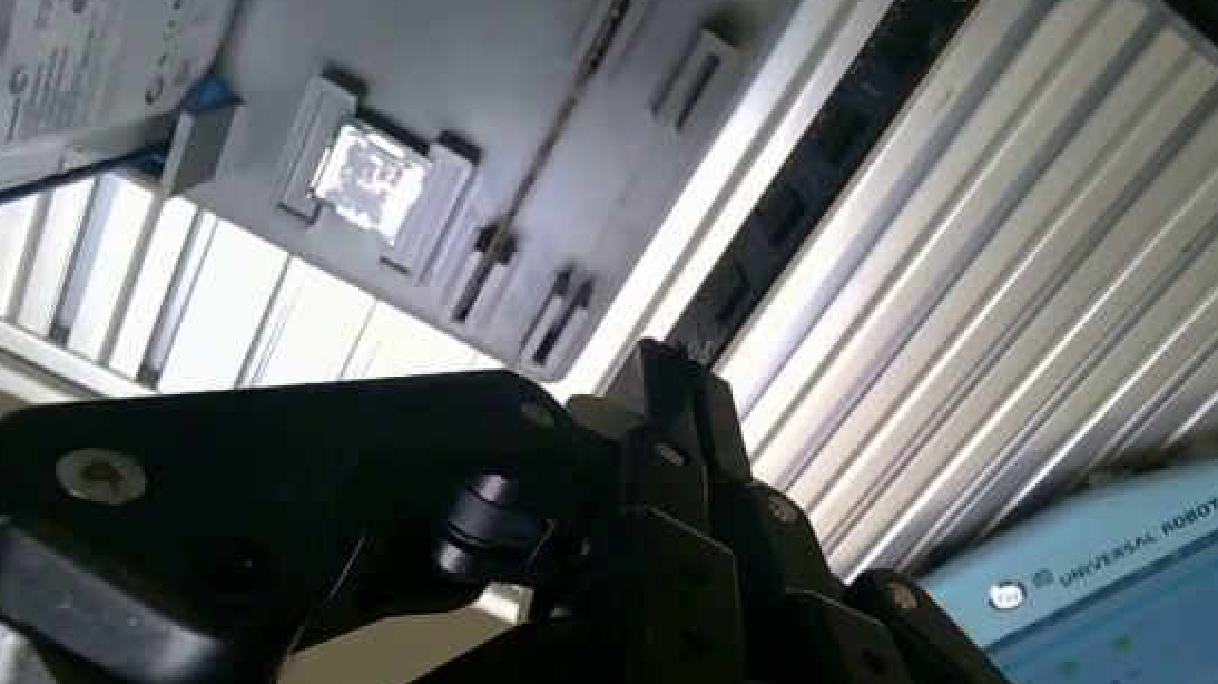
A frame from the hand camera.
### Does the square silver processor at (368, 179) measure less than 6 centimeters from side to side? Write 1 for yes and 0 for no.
1

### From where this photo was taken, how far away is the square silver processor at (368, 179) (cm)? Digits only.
33.1

